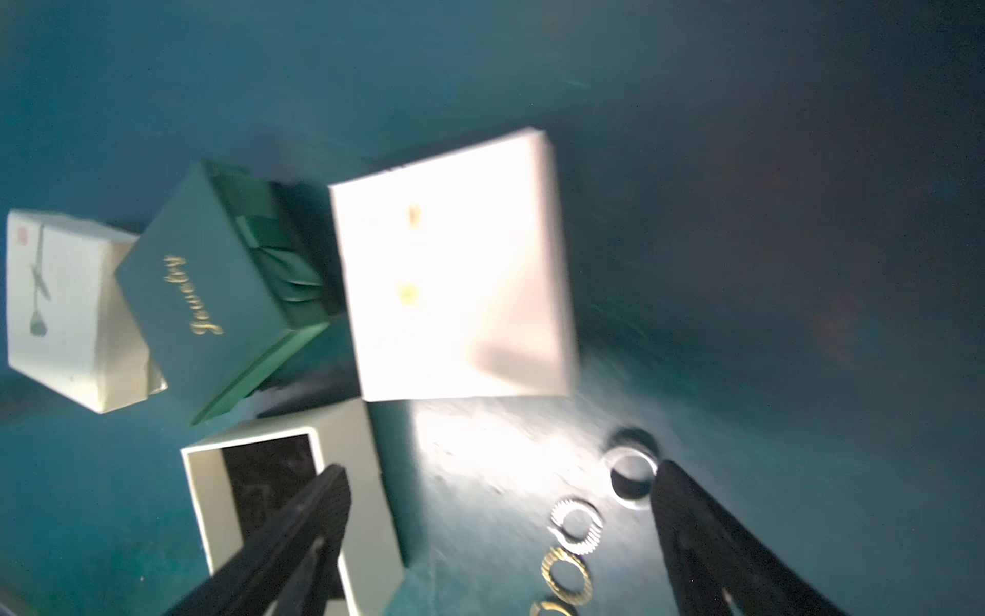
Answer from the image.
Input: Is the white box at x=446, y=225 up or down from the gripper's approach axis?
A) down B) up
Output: B
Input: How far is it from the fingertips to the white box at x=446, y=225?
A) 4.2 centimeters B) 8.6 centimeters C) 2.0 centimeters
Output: B
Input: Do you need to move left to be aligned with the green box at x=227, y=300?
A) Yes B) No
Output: A
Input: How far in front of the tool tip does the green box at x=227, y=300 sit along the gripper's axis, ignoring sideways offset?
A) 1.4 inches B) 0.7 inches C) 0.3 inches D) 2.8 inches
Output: D
